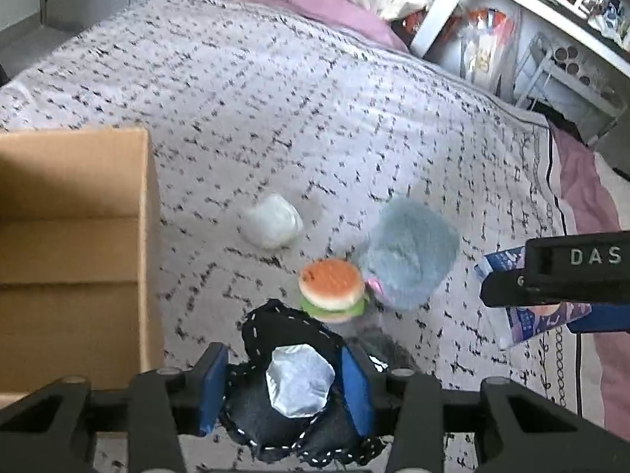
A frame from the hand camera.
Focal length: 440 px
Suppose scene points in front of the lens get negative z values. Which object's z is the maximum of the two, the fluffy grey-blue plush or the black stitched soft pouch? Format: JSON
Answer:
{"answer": "the black stitched soft pouch"}
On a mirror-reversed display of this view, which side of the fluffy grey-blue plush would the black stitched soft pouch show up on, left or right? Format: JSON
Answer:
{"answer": "right"}
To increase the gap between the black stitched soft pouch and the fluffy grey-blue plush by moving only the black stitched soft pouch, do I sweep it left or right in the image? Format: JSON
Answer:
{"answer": "left"}
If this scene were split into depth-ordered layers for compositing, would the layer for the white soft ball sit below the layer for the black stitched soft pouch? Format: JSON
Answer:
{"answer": "yes"}
